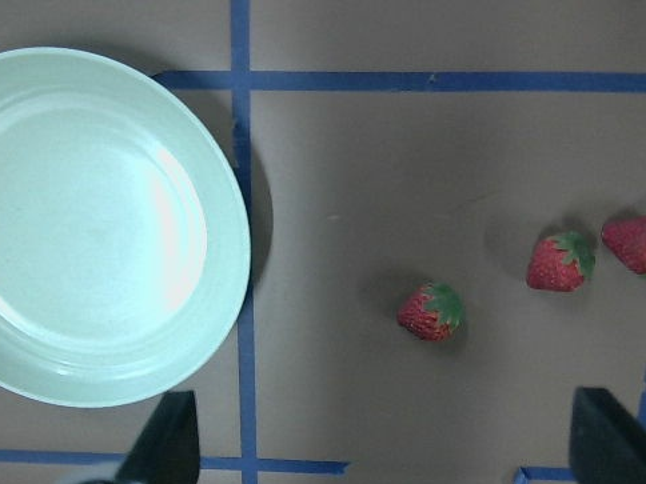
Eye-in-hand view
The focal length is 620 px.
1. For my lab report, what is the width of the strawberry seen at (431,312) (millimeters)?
29 mm.
